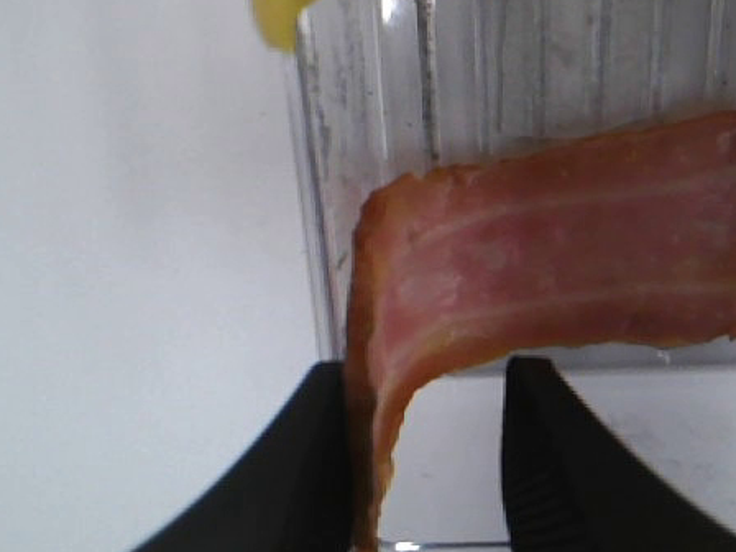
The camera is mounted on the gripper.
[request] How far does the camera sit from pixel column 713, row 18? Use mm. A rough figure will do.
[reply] Maybe 143 millimetres.
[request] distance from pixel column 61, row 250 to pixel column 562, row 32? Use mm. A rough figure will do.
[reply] Looks like 113 millimetres.
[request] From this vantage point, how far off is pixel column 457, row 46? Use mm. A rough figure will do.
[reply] About 150 millimetres.
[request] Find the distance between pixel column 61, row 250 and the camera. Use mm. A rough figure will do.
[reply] 178 millimetres or so.
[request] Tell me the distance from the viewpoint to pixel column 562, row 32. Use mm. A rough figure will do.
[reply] 147 millimetres, roughly.
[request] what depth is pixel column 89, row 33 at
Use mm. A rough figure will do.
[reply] It's about 157 millimetres away.
